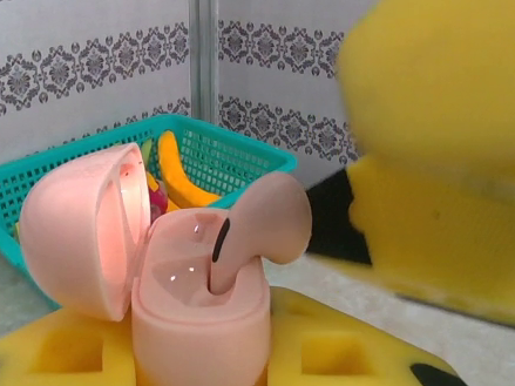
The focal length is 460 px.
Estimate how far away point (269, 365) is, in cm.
6.2
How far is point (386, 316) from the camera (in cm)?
47.6
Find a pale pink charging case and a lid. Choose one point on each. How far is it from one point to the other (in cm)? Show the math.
Pale pink charging case: at (96, 257), depth ≈ 5.9 cm
Lid: at (86, 211), depth ≈ 6.1 cm
Offset in the image plane ≈ 0.6 cm
Depth offset = 6.1 - 5.9 = 0.2 cm
Distance = sqrt(offset in the image plane^2 + depth offset^2) = sqrt(0.6^2 + 0.2^2) = 0.6 cm
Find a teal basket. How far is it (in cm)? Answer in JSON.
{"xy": [222, 161], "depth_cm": 67.1}
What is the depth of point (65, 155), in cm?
62.8
